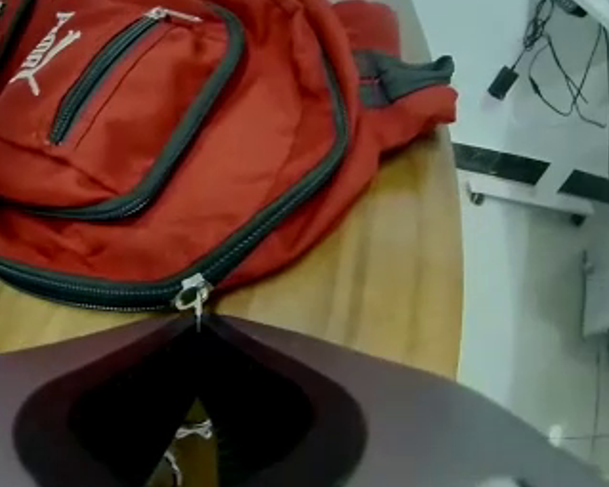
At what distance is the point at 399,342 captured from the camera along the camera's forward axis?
144 mm

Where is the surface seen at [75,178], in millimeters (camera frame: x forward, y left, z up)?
(126, 128, 33)

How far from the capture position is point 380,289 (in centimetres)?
15.5

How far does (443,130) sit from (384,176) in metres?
0.068

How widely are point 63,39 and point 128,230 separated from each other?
15.4 centimetres

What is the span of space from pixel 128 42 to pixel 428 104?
0.659ft

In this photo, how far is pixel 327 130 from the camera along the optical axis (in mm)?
170

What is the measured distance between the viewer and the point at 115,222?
14.4 centimetres

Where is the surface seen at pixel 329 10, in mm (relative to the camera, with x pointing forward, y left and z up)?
(175, -30, 164)

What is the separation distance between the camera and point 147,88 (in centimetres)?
14.3

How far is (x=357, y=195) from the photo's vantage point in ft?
0.566

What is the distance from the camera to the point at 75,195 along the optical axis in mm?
128

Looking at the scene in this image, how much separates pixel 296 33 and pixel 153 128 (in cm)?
13.1

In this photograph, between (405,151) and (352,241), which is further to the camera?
(405,151)

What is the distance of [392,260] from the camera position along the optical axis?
16.2 cm

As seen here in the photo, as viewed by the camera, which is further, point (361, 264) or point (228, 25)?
point (228, 25)

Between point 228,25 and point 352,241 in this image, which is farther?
point 228,25

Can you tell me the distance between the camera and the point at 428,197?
179 millimetres

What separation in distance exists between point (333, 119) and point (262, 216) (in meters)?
0.076

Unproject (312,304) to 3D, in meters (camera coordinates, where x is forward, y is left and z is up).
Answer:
(0.150, -0.004, -0.030)

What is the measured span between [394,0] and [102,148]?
1.461 feet
